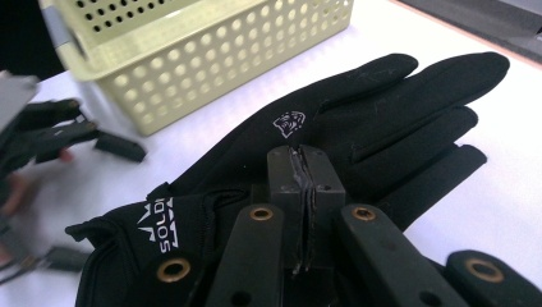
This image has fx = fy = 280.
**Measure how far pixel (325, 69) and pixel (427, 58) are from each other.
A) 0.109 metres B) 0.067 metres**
A

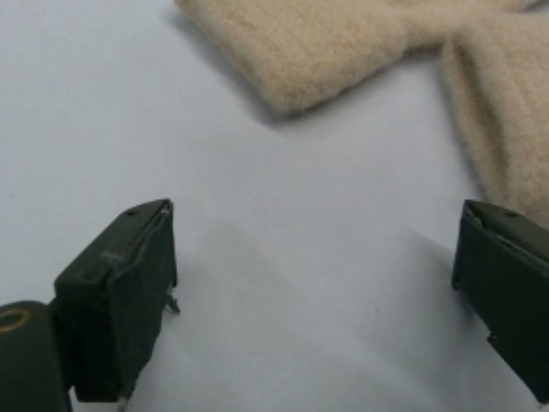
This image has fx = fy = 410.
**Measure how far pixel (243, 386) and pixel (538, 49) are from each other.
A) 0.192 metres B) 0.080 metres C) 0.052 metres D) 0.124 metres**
D

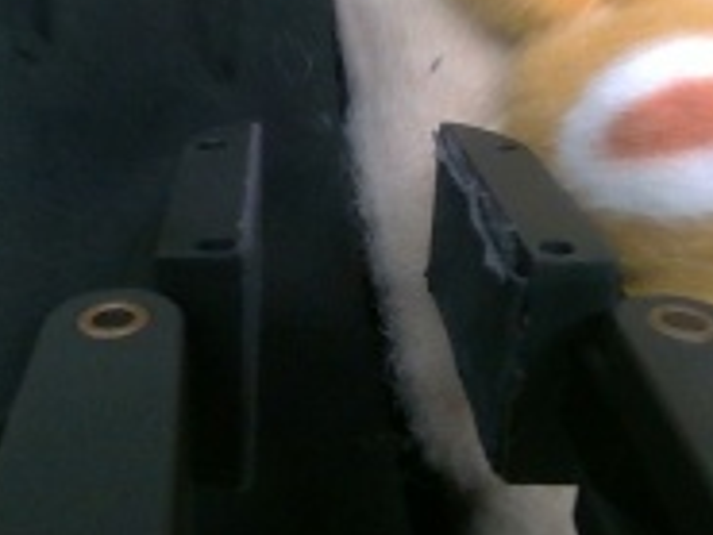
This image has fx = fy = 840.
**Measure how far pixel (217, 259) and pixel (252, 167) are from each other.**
0.019 metres

